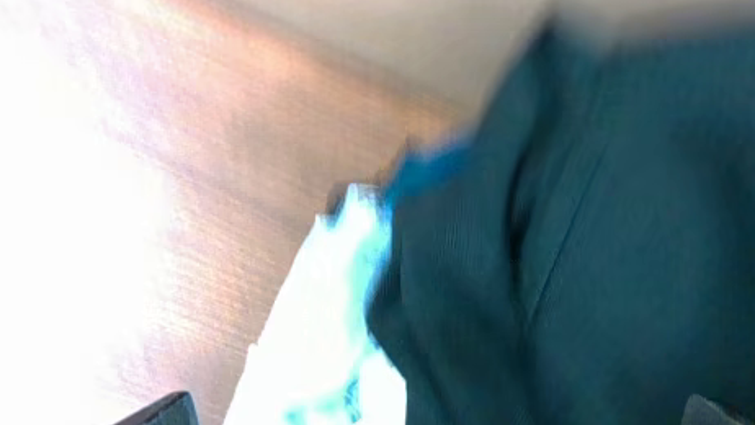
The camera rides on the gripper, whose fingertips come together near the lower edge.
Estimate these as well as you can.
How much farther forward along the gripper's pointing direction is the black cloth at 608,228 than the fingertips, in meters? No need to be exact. Approx. 0.06 meters.
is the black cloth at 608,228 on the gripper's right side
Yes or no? Yes.
